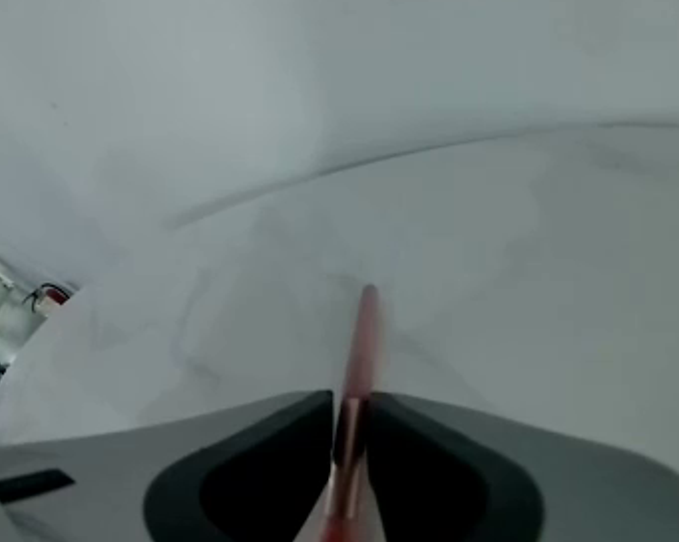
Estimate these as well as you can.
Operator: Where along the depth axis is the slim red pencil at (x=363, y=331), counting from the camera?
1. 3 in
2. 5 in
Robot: 2. 5 in
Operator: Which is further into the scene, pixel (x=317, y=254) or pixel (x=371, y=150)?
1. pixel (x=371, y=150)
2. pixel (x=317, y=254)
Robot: 1. pixel (x=371, y=150)
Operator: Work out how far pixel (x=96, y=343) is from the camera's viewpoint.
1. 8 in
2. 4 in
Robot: 1. 8 in
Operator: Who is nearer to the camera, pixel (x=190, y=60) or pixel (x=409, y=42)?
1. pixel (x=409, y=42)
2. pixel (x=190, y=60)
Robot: 1. pixel (x=409, y=42)
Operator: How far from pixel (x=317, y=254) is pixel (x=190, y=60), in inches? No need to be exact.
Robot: 7 in
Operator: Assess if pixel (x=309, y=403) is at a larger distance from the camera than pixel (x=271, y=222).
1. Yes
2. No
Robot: 2. No
